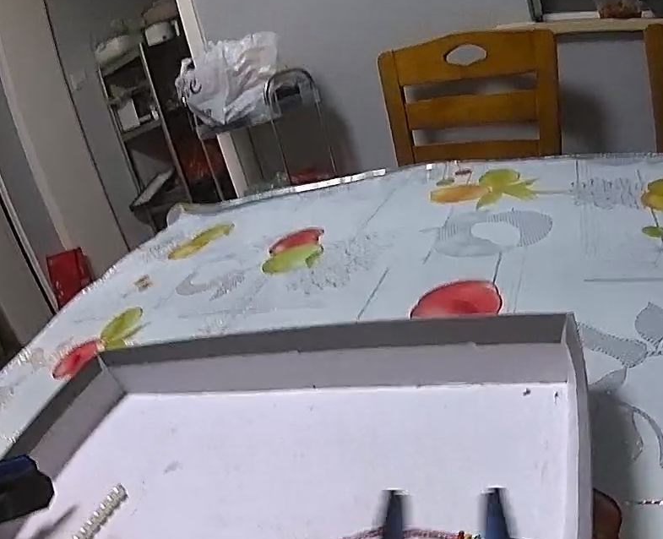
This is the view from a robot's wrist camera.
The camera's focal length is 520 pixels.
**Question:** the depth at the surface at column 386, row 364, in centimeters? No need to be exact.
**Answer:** Approximately 24 cm.

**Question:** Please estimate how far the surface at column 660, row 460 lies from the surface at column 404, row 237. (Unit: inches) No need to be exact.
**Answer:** Estimated: 11 in.

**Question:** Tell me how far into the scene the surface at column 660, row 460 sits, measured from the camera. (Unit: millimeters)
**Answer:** I'd say 156 mm.

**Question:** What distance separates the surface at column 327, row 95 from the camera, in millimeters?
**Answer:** About 1379 mm from the camera.

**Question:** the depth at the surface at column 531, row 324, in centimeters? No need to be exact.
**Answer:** Depth: 20 cm.

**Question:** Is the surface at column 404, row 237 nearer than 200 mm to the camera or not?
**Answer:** No.

